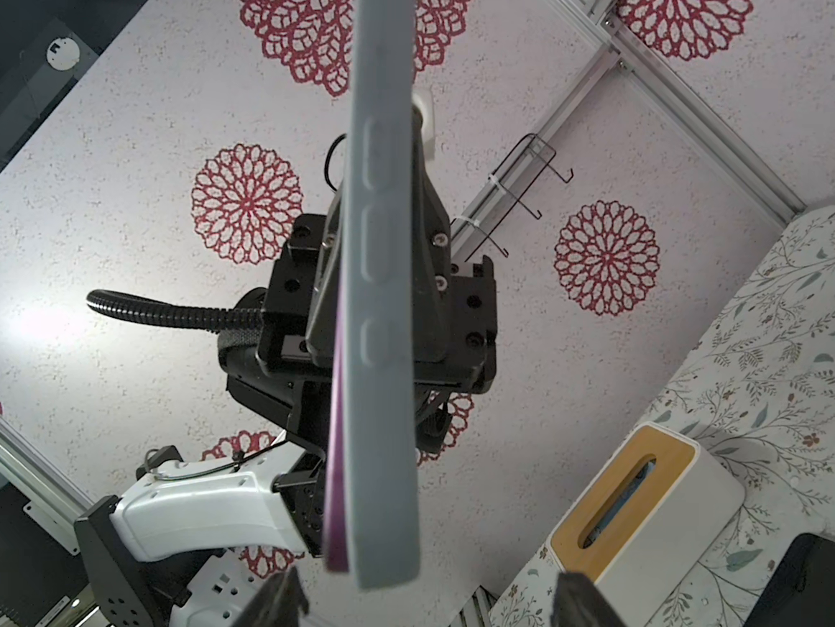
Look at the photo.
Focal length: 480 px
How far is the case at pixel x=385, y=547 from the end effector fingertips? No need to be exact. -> 4 centimeters
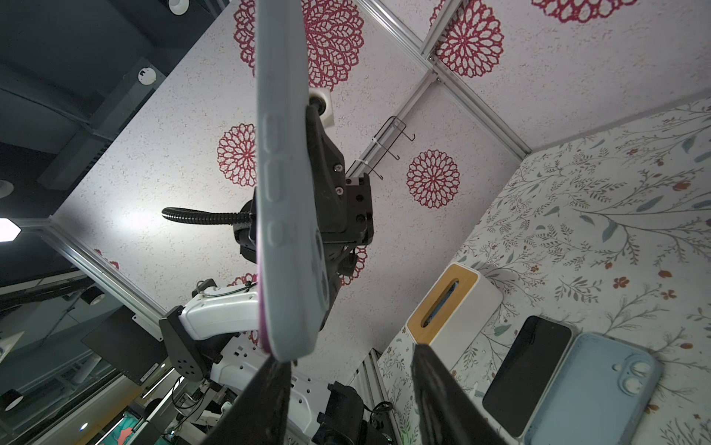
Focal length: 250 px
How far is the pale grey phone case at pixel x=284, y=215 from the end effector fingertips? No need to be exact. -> 6 centimeters
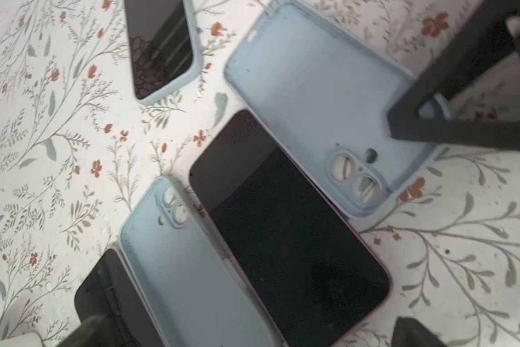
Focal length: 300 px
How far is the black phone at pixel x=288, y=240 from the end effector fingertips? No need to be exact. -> 10 centimeters
